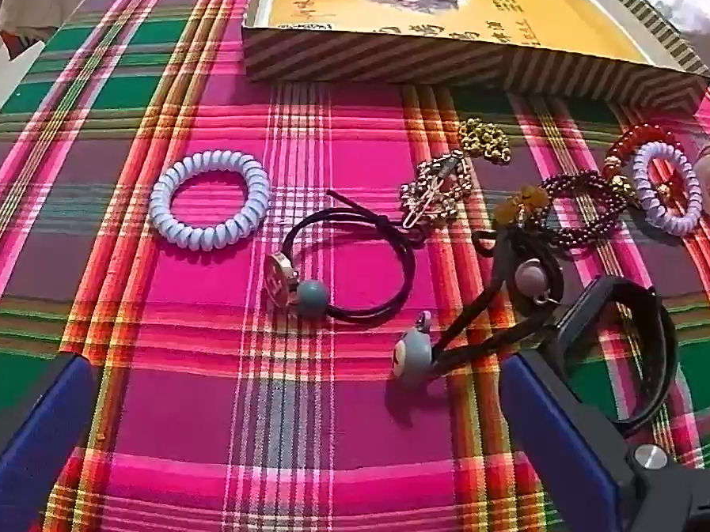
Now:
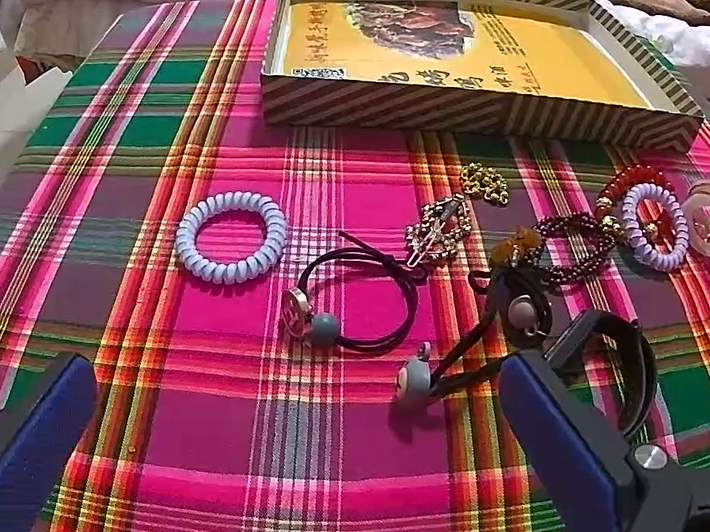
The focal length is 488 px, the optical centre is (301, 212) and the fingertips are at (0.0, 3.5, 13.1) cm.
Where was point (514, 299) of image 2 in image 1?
[521, 263]
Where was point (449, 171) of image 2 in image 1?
[446, 128]
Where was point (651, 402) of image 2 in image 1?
[672, 377]
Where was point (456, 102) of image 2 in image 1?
[452, 55]
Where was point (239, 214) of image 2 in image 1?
[218, 175]
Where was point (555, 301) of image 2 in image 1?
[565, 266]
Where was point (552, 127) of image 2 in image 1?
[554, 83]
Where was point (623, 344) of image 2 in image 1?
[640, 314]
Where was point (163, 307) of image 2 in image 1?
[135, 278]
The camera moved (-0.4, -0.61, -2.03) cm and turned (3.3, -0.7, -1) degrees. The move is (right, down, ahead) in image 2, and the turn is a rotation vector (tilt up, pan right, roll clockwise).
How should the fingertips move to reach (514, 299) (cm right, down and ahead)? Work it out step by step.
Match in image 1: (521, 263)
Lens distortion: too large to triangulate
Estimated depth ~ 20.0 cm
Right of the camera ~ 9.5 cm
Down from the camera ~ 3.9 cm
Offset = (right, down, depth) - fingertips = (9.5, 3.9, 20.0) - (0.0, 3.5, 13.1) = (9.5, 0.4, 6.9) cm
Is that point where the fingertips would close? no
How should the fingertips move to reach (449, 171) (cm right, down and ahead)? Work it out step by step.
Match in image 1: (446, 128)
Lens distortion: too large to triangulate
Estimated depth ~ 27.0 cm
Right of the camera ~ 8.5 cm
Down from the camera ~ -2.3 cm
Offset = (right, down, depth) - fingertips = (8.5, -2.3, 27.0) - (0.0, 3.5, 13.1) = (8.5, -5.8, 13.9) cm
Is that point where the fingertips would close? no
